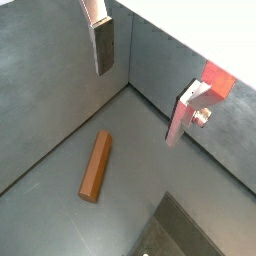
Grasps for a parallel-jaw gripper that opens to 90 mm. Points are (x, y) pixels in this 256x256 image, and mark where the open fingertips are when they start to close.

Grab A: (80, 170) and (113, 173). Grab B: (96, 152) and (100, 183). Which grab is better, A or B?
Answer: A

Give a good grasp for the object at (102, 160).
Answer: [[86, 163], [110, 171]]

